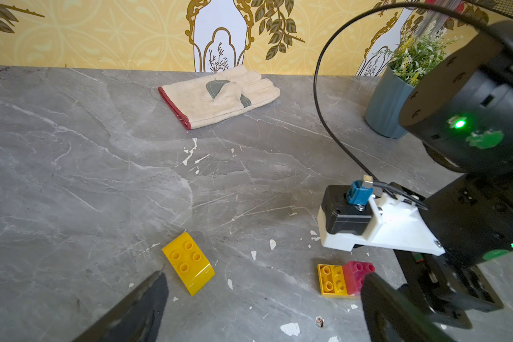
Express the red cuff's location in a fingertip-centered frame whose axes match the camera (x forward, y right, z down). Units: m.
(0.277, -0.145, -0.139)
